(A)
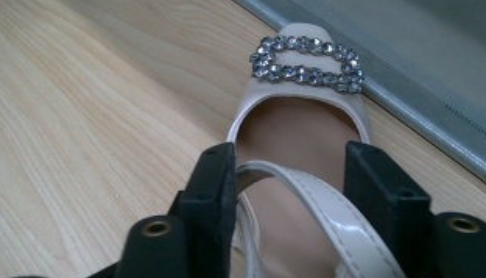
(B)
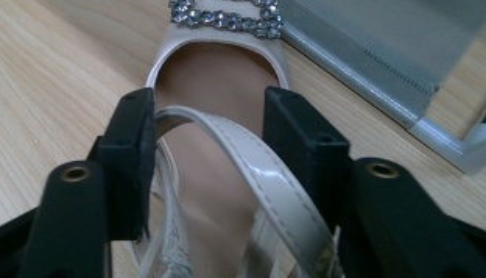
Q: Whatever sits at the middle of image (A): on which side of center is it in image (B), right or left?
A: Left.
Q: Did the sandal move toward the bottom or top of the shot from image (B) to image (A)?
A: Bottom.
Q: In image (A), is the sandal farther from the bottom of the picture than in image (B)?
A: No.
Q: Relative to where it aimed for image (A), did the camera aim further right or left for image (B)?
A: Right.
